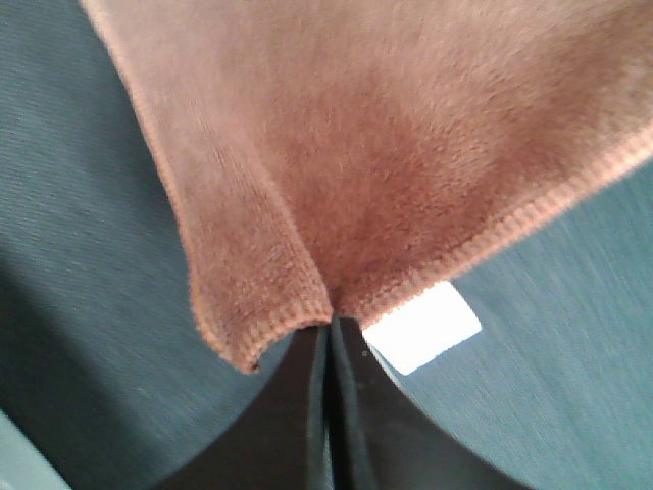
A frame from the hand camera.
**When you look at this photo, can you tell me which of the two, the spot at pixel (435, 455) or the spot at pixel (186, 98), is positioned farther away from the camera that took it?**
spot at pixel (186, 98)

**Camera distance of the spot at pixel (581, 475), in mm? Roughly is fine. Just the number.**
263

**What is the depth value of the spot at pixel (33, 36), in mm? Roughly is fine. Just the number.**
198

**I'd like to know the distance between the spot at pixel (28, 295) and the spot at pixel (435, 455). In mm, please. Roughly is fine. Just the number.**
208

